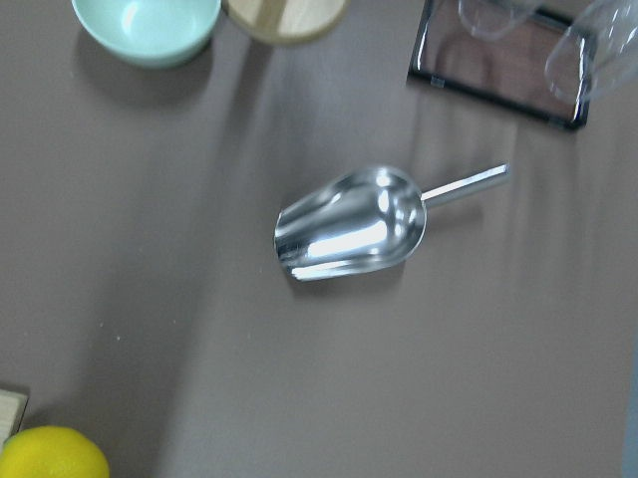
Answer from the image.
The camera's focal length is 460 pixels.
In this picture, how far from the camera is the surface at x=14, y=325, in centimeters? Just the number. 41.0
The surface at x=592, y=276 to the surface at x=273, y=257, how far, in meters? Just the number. 0.352
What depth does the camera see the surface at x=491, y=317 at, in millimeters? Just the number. 482
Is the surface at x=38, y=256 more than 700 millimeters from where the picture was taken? No
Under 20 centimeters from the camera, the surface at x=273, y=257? No
